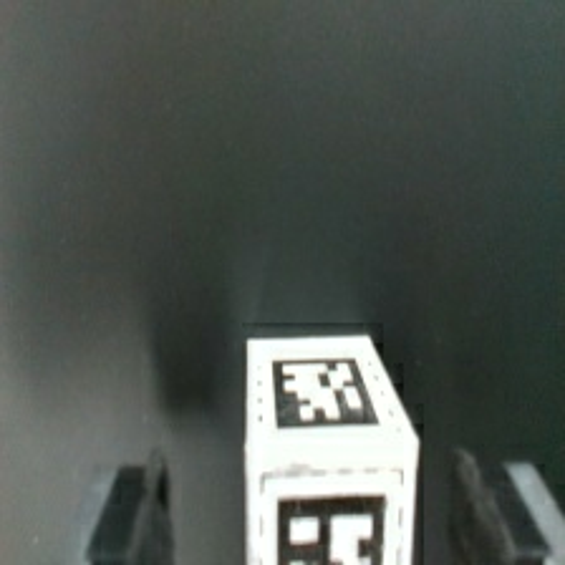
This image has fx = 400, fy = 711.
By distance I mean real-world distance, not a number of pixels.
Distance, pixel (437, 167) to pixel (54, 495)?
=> 4.1 inches
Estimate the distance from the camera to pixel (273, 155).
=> 3.6 inches
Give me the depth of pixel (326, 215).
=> 3.7 inches
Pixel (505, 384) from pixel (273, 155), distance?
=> 2.7 inches
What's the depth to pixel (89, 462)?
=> 3.8 inches
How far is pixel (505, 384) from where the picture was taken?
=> 4.1 inches
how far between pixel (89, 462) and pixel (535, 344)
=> 4.5 inches
